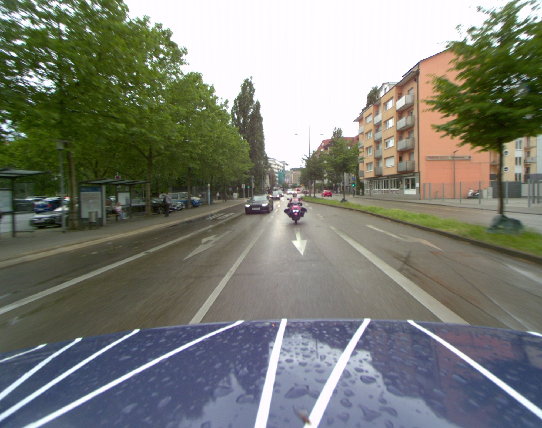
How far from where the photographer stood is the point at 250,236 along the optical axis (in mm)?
10023

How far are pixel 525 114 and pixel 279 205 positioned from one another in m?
23.8

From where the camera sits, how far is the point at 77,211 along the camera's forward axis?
14.4 m

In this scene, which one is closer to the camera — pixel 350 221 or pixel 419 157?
pixel 350 221

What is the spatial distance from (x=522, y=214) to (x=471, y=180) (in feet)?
60.8

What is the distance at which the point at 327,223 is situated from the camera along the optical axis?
1219 centimetres

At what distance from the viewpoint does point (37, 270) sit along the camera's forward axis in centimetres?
672

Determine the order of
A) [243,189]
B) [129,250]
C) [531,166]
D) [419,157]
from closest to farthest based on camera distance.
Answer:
1. [129,250]
2. [419,157]
3. [531,166]
4. [243,189]

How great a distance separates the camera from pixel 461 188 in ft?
98.3

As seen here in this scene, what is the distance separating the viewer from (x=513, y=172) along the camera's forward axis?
39.0 meters

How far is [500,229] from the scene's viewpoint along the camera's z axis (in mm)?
6392

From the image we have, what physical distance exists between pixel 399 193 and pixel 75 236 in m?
36.9

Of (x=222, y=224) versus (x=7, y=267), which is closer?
(x=7, y=267)

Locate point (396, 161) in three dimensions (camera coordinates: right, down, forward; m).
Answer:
(18.03, -7.45, 33.66)

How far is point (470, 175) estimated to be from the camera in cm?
2981

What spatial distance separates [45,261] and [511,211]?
24848mm

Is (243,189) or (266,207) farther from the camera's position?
(243,189)

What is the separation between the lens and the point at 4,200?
1095 cm

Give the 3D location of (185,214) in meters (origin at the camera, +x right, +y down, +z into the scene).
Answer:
(-7.10, -0.04, 21.33)

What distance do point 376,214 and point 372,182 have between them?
1320 inches

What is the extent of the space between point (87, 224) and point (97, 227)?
0.53 metres

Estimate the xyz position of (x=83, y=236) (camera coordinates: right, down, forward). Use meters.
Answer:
(-8.27, 0.94, 11.52)

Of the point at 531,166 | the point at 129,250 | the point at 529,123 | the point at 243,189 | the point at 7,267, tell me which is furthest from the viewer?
the point at 243,189
